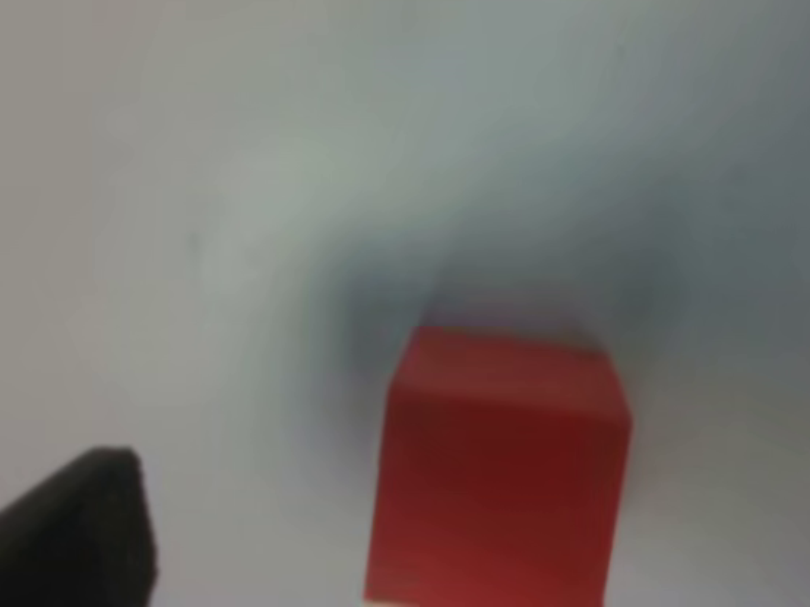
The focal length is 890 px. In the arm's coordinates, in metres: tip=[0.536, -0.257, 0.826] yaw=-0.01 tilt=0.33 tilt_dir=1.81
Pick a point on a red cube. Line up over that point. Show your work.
Red cube: at (499, 468)
Spot straight below the gripper: (492, 428)
Gap right in the picture ≈ 0.001 m
Gap up in the picture ≈ -0.006 m
Picture right, in the arm's axes = (cos(yaw), sin(yaw)) = (cos(-0.01), sin(-0.01)) = (1.000, -0.010)
Picture up, in the arm's axes = (-sin(yaw), cos(yaw)) = (0.010, 1.000)
Move = gap right × picture right + gap up × picture up = 0.001 × (1.000, -0.010) + (-0.006) × (0.010, 1.000) = (0.001, -0.006) m
Target = tip + move = (0.536, -0.257) + (0.001, -0.006) = (0.537, -0.263) m
Length of the move = √(0.001² + (-0.006)²) = 0.006 m
Lined up already (within 0.02 m)? 0.006 < 0.02, so yes
